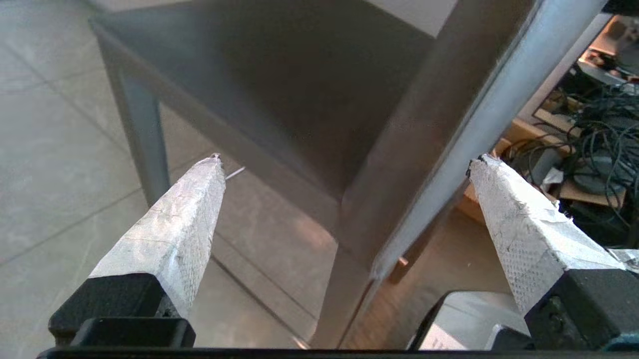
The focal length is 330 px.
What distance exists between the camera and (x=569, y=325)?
74 millimetres

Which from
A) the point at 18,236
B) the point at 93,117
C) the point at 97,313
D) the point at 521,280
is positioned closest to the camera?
the point at 97,313

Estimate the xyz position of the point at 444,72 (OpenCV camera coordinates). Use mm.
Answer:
(56, -51, 146)

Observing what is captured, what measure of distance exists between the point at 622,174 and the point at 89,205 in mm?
1378

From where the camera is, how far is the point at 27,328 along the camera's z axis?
615mm

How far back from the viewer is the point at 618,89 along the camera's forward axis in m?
1.01

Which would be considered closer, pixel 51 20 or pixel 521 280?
pixel 521 280

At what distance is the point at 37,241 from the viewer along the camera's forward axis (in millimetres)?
734

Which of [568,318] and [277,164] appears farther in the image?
[277,164]

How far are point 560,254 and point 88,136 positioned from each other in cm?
120.6

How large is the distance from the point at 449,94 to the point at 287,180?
0.496ft

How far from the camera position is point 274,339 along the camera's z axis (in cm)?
69.4

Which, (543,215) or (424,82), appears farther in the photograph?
(424,82)

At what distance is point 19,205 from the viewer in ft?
2.57

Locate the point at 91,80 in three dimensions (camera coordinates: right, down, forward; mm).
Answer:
(-841, -378, 1172)

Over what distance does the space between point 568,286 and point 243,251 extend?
807mm

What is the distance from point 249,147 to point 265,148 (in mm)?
18

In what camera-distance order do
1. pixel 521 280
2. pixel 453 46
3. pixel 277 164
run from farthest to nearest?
pixel 277 164, pixel 453 46, pixel 521 280

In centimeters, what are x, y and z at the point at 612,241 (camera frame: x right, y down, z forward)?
(68.6, 13.5, 75.6)

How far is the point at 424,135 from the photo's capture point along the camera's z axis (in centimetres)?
16.4

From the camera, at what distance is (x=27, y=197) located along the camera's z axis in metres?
0.81

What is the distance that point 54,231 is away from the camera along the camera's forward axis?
0.76 m

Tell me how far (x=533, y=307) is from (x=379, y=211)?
12.4 centimetres
